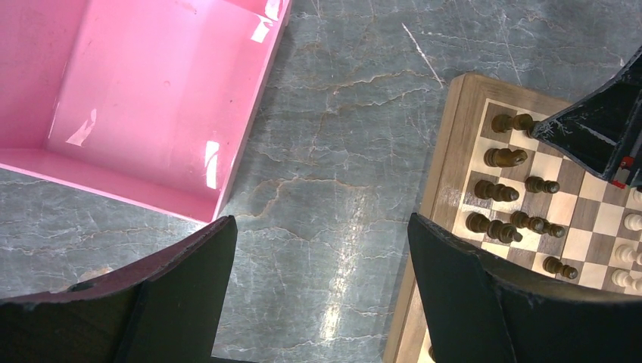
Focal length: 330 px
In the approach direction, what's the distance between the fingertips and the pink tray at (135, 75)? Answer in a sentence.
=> The remaining forward travel before the fingers are even with the pink tray at (135, 75) is 147 mm.
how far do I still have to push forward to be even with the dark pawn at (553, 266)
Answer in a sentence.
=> For the fingertips to be even with the dark pawn at (553, 266), the arm must advance 51 mm.
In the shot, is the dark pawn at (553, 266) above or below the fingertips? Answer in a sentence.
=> In the shot, the dark pawn at (553, 266) is below the fingertips.
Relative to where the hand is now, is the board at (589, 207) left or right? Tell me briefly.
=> The board at (589, 207) lies to the gripper's right.
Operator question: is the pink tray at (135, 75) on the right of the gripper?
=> No
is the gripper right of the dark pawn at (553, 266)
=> No
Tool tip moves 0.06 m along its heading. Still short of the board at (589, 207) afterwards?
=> Yes
